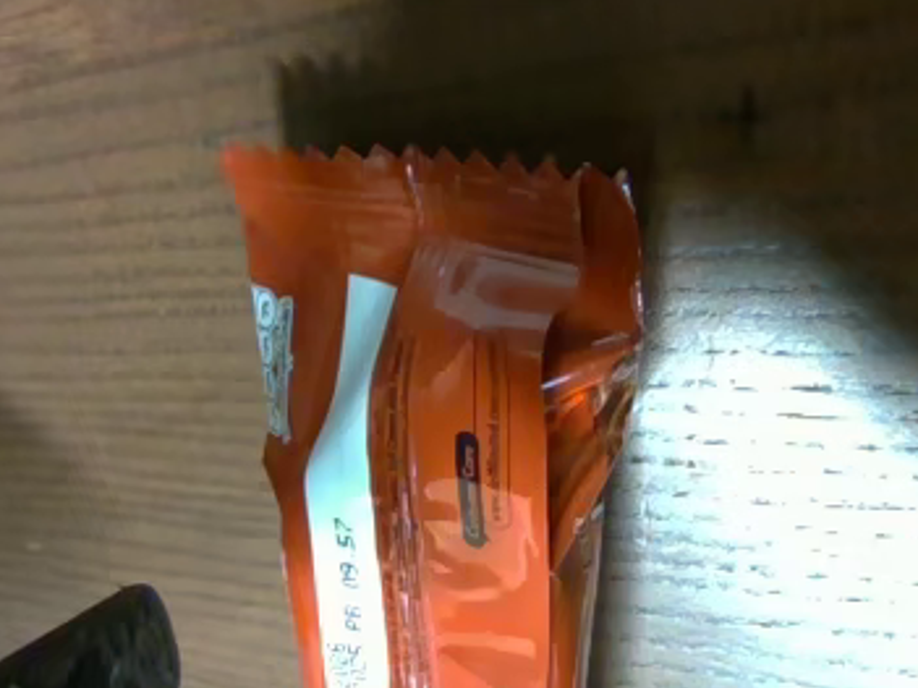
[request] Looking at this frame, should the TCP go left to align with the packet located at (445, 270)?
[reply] Yes.
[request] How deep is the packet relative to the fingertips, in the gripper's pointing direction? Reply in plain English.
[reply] 7 millimetres along the approach axis.
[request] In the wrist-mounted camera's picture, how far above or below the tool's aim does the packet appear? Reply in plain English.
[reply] 42 millimetres up in the wrist view.
